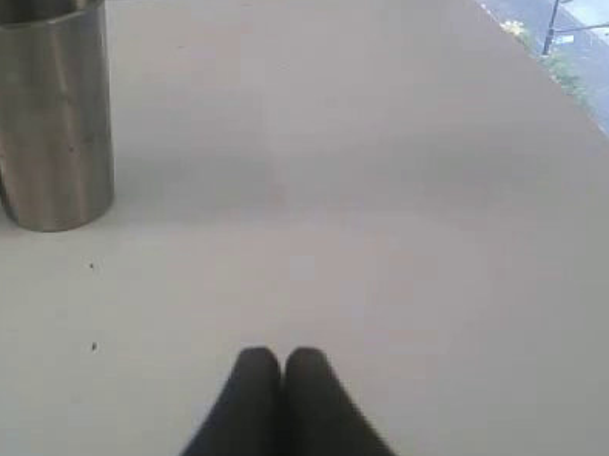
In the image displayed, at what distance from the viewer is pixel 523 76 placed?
0.608 metres

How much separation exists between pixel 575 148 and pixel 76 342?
346 mm

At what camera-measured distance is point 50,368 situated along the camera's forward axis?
329 millimetres

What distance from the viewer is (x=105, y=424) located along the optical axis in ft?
1.004

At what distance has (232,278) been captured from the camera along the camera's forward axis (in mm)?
385

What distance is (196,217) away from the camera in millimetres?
428

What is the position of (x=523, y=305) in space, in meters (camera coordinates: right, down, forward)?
(0.107, 0.038, 0.381)

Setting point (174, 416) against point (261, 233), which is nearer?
point (174, 416)

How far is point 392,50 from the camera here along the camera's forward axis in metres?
0.640

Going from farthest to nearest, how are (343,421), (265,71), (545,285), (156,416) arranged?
(265,71), (545,285), (156,416), (343,421)

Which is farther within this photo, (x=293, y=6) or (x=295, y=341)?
(x=293, y=6)

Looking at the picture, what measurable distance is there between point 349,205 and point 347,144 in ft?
0.240

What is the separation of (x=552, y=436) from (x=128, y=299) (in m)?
0.199

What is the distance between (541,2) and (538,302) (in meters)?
1.961

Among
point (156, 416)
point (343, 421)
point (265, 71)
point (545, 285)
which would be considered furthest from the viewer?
point (265, 71)

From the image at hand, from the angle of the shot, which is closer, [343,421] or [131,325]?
[343,421]

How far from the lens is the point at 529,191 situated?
0.468 metres

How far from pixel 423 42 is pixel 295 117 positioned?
0.183 metres

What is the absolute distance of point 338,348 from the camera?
0.349 m

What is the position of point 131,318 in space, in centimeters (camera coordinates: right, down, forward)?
(-8.2, 4.3, 35.8)

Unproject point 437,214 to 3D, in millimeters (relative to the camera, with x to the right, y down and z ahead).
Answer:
(76, -8, 442)

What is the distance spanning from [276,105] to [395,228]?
0.163 meters

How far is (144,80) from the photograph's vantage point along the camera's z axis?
1.868 feet
